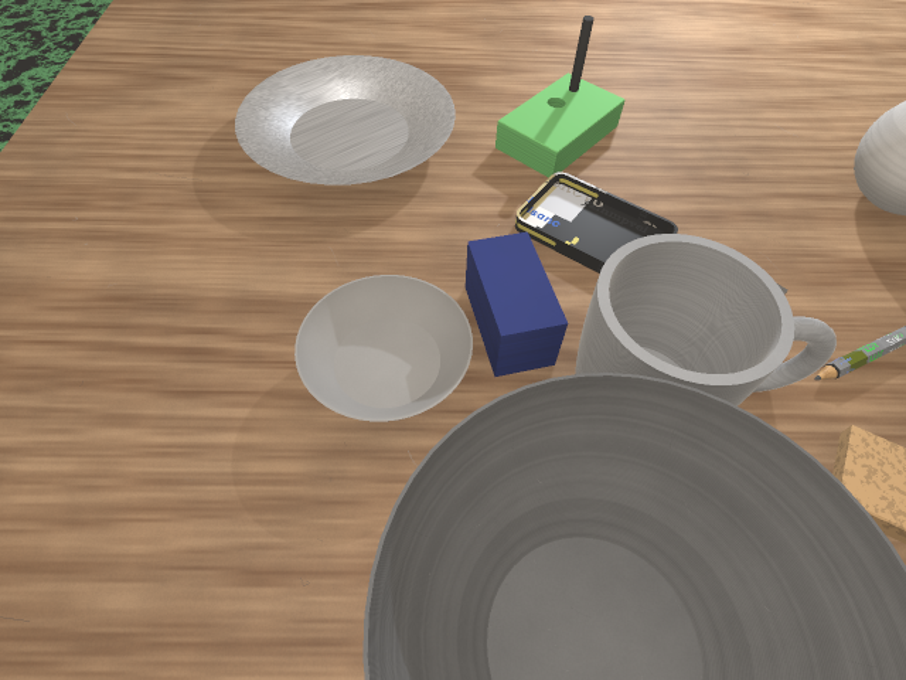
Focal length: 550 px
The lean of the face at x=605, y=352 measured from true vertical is 1 deg.
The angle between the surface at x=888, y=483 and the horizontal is 0 deg.
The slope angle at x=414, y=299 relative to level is 48 deg.
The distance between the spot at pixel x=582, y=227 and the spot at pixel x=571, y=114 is 9 centimetres.
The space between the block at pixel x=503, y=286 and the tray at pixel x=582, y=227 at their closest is 3 centimetres.
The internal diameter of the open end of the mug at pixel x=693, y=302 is 7 centimetres.
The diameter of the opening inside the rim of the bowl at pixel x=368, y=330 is 8 centimetres.
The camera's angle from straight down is 35 deg.
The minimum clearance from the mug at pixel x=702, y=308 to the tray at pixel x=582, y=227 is 4 centimetres.
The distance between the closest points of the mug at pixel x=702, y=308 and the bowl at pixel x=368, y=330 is 5 centimetres.
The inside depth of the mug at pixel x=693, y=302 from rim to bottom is 7 centimetres.
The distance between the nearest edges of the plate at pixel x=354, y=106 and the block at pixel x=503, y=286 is 8 centimetres.
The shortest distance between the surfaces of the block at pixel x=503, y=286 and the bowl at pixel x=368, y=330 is 1 centimetre.
